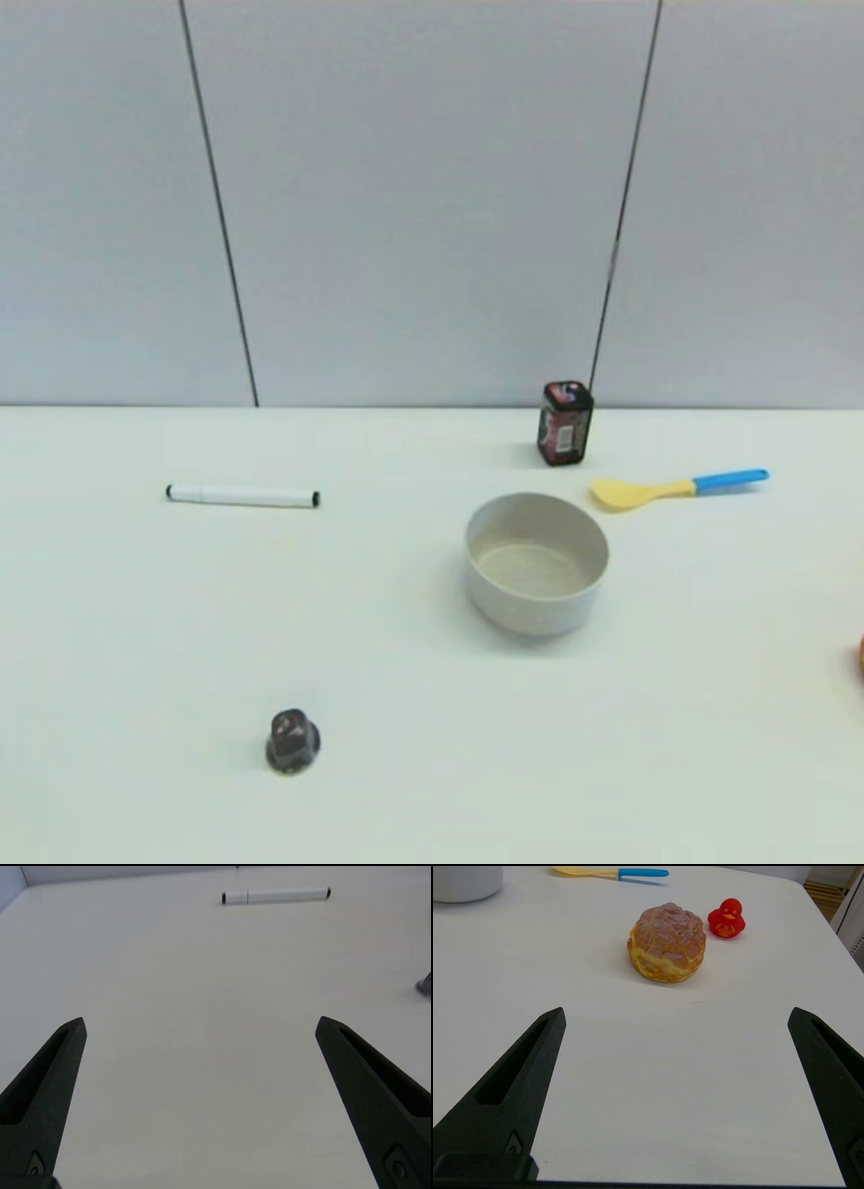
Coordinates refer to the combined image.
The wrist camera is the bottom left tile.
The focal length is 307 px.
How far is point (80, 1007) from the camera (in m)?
0.29
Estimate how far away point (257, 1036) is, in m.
0.24
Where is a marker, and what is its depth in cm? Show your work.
Position in the image: (276, 896)
Edges: (221, 898), (330, 894)
Span in pixels = sqrt((330 - 221)^2 + (898 - 894)^2) = 109 px
True span: about 15.4 cm
Distance from the camera = focal length * true span / span in pixels = 307 * 15.4 / 109 = 43.4 cm
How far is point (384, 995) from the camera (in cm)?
27.1
